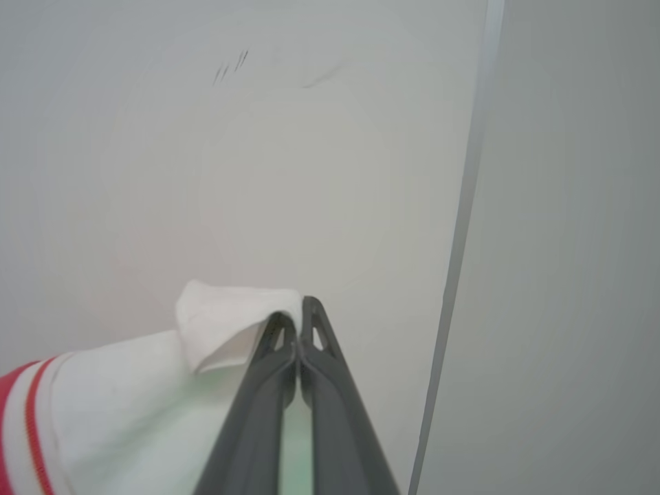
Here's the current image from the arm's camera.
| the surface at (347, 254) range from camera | 16.3 inches |
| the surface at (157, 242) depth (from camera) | 14.7 inches |
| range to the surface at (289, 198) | 15.5 inches |
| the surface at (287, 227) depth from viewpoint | 15.7 inches |
